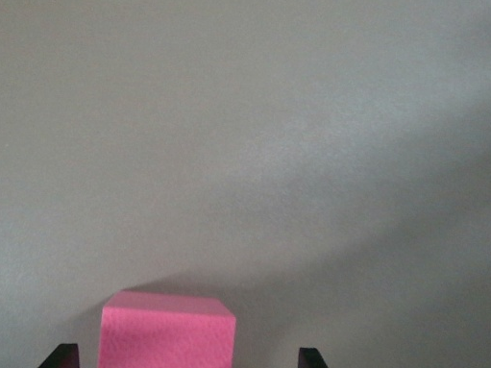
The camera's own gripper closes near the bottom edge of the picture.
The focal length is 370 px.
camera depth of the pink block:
15.9 centimeters
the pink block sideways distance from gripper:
left 1.0 centimeters
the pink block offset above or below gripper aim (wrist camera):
up 0.9 centimeters
